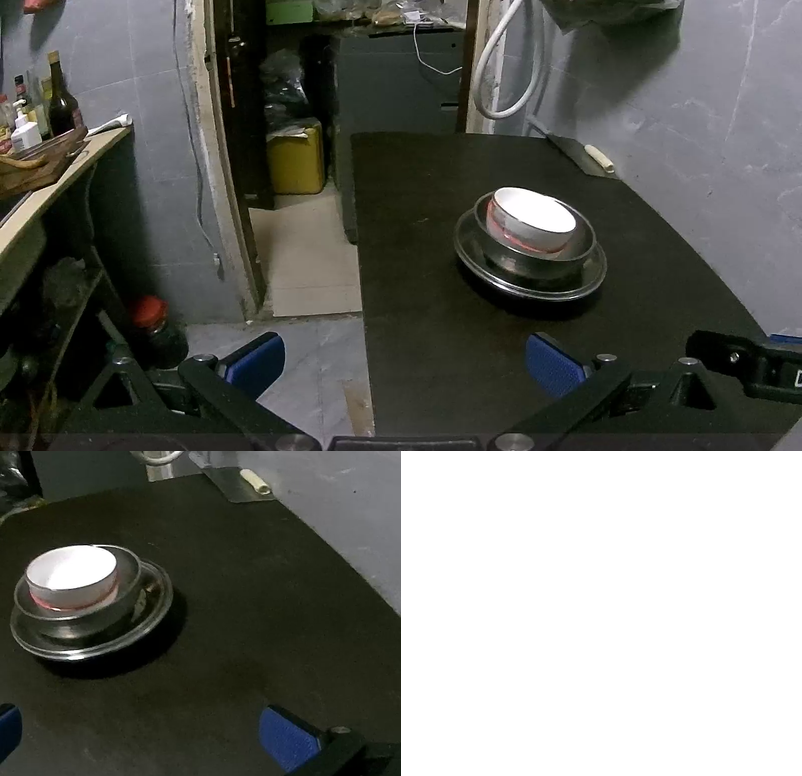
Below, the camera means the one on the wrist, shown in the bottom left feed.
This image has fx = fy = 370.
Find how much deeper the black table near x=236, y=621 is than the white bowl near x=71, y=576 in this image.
2.1 inches
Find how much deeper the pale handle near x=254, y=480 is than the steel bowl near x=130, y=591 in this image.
11.8 inches
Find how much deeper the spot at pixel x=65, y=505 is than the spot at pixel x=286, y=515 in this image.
4.2 inches
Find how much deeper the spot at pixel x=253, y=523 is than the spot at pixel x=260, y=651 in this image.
7.6 inches
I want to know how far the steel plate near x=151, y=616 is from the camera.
13.3 inches
